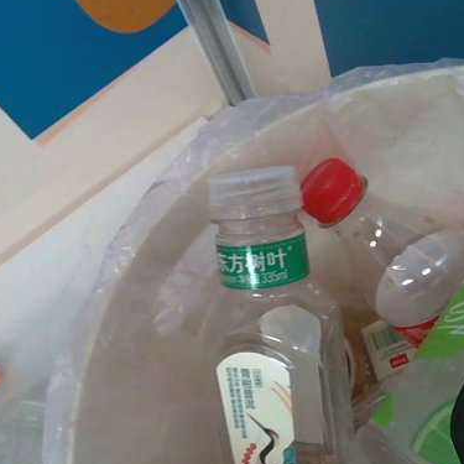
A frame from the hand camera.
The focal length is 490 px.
How far off is the red-capped bottle at x=359, y=218 from the hand's fingertips? Give it in centimetres.
15.9 cm
How far left or right of the fingertips is the green-banded bottle at x=262, y=300? Give it in centimetres.
2.0 cm right
What's the distance to the green-banded bottle at x=262, y=300 from the camera position? Give it in centimetres.
20.1 cm
